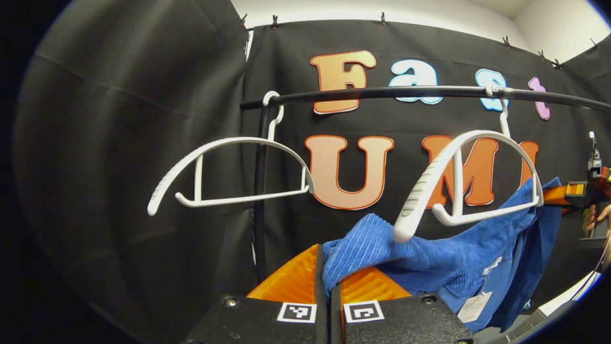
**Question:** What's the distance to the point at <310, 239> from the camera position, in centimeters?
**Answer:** 82.3 centimeters

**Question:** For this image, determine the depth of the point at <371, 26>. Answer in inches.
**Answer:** 29.1 inches

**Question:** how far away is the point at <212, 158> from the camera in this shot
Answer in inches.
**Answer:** 26.0 inches

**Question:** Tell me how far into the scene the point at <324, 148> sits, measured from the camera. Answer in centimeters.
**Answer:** 77.7 centimeters

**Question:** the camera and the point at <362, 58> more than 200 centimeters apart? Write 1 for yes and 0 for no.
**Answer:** 0

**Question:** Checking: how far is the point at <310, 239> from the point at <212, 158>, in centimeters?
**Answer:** 50.8 centimeters

